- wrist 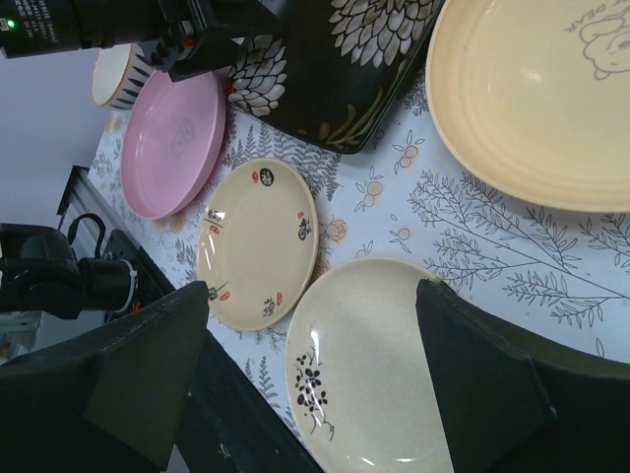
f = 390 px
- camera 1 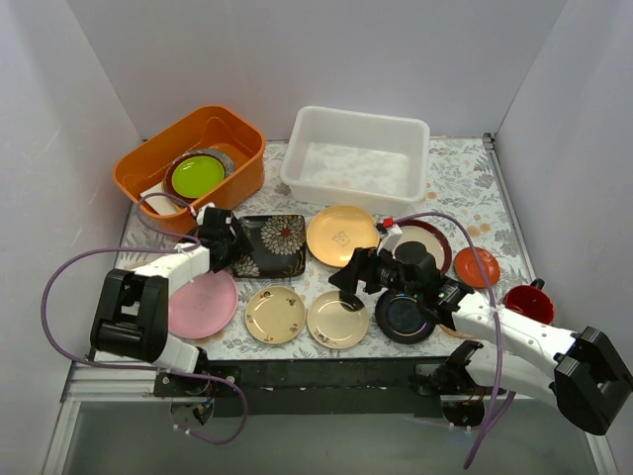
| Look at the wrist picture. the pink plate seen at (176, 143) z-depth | 18.2 inches |
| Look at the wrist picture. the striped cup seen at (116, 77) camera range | 19.3 inches |
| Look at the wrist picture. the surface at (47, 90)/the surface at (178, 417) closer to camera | the surface at (178, 417) |
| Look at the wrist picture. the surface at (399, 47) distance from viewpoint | 10.8 inches |
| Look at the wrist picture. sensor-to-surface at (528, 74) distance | 8.7 inches |
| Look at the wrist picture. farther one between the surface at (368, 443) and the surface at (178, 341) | the surface at (368, 443) |
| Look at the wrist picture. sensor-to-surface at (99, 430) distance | 3.0 inches |
